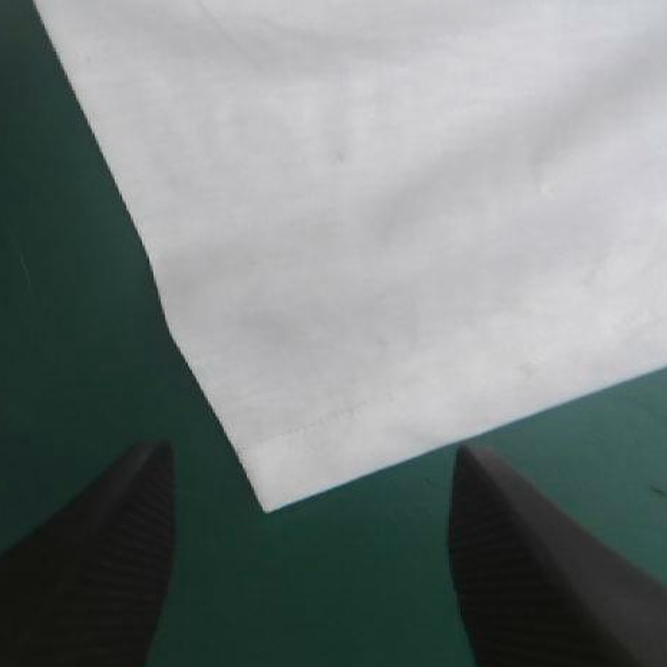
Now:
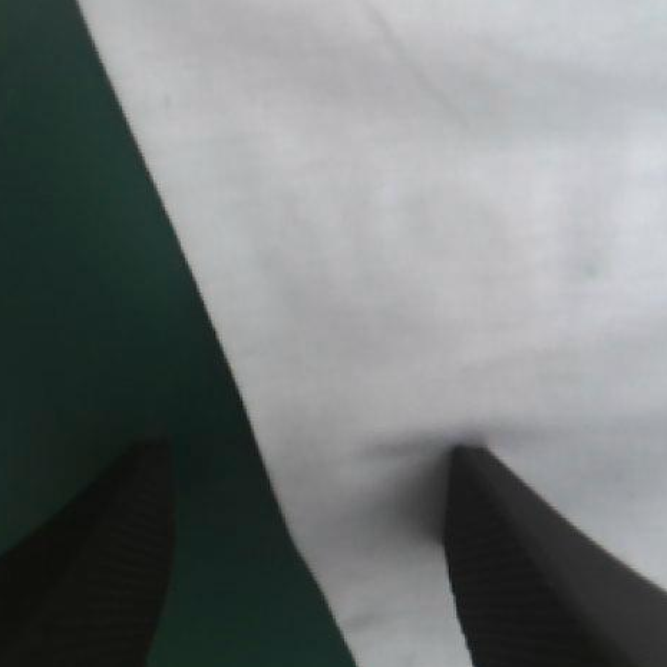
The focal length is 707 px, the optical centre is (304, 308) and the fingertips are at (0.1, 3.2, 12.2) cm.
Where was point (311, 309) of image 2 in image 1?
[184, 189]
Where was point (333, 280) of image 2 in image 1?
[195, 169]
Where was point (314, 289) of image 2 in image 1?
[185, 175]
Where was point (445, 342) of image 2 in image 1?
[265, 206]
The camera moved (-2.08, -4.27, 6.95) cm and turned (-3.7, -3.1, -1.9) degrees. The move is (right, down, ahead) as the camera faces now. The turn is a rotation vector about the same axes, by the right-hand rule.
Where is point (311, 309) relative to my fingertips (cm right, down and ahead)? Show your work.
In image 1: (184, 189)
Lens distortion: small
Corrected for the turn = (184, 189) rotated by (3.7, 3.1, 1.9) degrees = (227, 139)
Disparity in y = 139 − 309 = -170 px
Pixels from centre = 139 − 308 = -169 px
Depth = (focal length × move down − pixels from centre × move ahead) / disparity = (707 × (-4.27) − (-169) × 6.95) / (-170) = (-3018.89 − (-1174.55)) / (-170) = -1844.34 / (-170) = 10.8 cm
Right of the camera = (x − centre x) × depth / focal length = (311 − 304) × 10.8 / 707 = 0.1 cm
Down from the camera = (y − centre y) × depth / focal length = (309 − 308) × 10.8 / 707 = 0.0 cm
From the fingertips = (right, down, depth) − fingertips = (0.1, 0.0, 10.8) − (0.1, 3.2, 12.2) = (0.0, -3.2, -1.4) cm
Would closing now pinch that exact spot? no
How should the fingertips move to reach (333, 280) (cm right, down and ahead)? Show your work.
In image 1: (195, 169)
Lens distortion: small
Corrected for the turn = (195, 169) rotated by (3.7, 3.1, 1.9) degrees = (238, 119)
Disparity in y = 119 − 280 = -161 px
Pixels from centre = 119 − 308 = -189 px
Depth = (focal length × move down − pixels from centre × move ahead) / disparity = (707 × (-4.27) − (-189) × 6.95) / (-161) = (-3018.89 − (-1313.55)) / (-161) = -1705.34 / (-161) = 10.6 cm
Right of the camera = (x − centre x) × depth / focal length = (333 − 304) × 10.6 / 707 = 0.4 cm
Down from the camera = (y − centre y) × depth / focal length = (280 − 308) × 10.6 / 707 = -0.4 cm
From the fingertips = (right, down, depth) − fingertips = (0.4, -0.4, 10.6) − (0.1, 3.2, 12.2) = (0.3, -3.6, -1.6) cm
Would closing now pinch that exact spot? no
